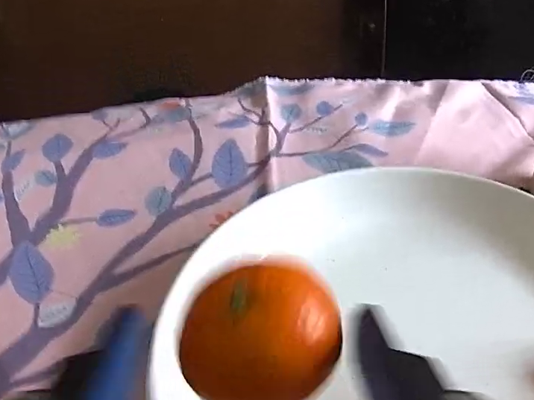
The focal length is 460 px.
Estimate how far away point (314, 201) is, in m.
0.256
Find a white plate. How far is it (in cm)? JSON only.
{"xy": [467, 264], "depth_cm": 24.1}
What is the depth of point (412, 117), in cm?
38.9
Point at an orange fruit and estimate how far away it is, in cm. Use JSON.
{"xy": [259, 342], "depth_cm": 9.8}
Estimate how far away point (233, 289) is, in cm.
10.3
